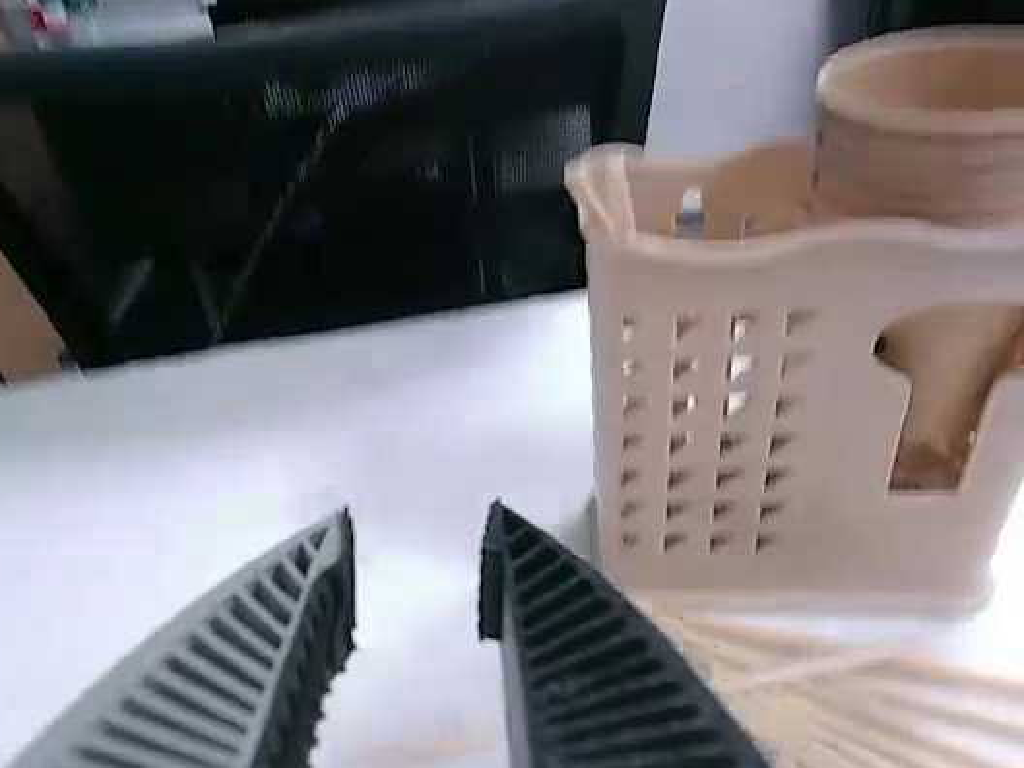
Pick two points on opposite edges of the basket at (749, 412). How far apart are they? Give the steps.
Actual size ≈ 15.7 cm
Opposite edges: (795, 144), (795, 604)
Apparent size = 604 - 144 = 460 px
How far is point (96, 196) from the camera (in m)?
0.55
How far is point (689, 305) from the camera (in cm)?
24.6
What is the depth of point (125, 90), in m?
0.48
